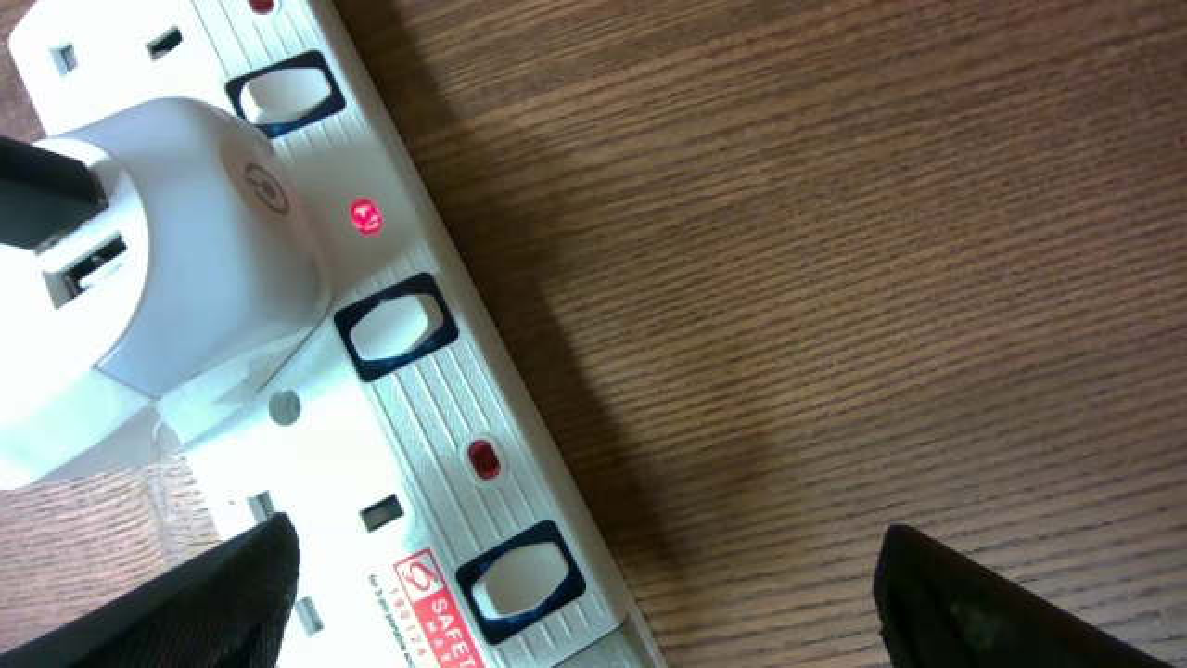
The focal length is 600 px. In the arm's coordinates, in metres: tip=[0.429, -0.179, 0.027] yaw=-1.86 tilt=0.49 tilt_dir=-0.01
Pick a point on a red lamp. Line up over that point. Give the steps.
Red lamp: pixel (364, 219)
Spot straight below the gripper: (612, 500)
Error right in the image: about -0.047 m
Error up in the image: about 0.058 m
Image right, in the arm's axes = (cos(yaw), sin(yaw)) = (cos(-1.86), sin(-1.86)) = (-0.285, -0.958)
Image up, in the arm's axes = (-sin(yaw), cos(yaw)) = (0.958, -0.285)
Move = error right * image right + error up * image up = -0.047 * (-0.285, -0.958) + 0.058 * (0.958, -0.285) = (0.069, 0.028) m
Target = tip + move = (0.429, -0.179) + (0.069, 0.028) = (0.498, -0.151) m
Length of the move = sqrt(0.069^2 + 0.028^2) = 0.074 m
Already lined up (within 0.02 m)? 0.074 >= 0.02, so no
